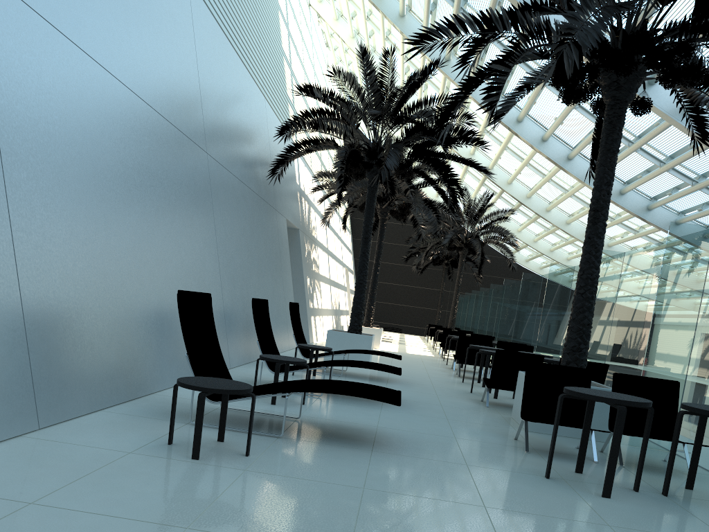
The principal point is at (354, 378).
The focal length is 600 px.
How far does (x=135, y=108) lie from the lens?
6641 millimetres

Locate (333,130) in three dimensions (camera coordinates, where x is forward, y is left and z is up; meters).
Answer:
(12.48, 0.44, 5.12)

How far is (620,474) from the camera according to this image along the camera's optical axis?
220 inches

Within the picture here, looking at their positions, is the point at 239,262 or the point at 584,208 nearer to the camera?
the point at 239,262

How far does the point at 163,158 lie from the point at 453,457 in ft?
16.6

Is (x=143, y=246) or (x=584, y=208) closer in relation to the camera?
(x=143, y=246)

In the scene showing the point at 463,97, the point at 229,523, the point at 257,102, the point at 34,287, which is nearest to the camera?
the point at 229,523

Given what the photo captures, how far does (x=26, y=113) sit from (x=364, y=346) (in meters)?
8.96

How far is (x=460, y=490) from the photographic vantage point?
437 centimetres

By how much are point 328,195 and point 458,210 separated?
7.81 m

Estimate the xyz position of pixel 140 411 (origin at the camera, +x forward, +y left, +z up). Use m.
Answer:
(5.57, 1.98, -0.30)

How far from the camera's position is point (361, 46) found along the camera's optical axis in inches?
462

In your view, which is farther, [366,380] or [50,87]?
[366,380]

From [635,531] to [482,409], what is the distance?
4750 mm

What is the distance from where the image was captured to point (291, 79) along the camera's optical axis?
59.0 ft

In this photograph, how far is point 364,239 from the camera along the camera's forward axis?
1337 cm

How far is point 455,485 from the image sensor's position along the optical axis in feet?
14.7

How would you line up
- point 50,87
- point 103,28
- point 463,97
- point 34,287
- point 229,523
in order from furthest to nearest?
point 463,97 > point 103,28 > point 50,87 > point 34,287 > point 229,523

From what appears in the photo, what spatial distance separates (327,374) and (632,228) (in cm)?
1600

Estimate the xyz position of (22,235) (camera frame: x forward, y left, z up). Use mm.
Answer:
(4454, 2450, 1051)

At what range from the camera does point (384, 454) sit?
517cm

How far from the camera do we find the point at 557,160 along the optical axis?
1845 centimetres

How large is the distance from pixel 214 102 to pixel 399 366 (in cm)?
674
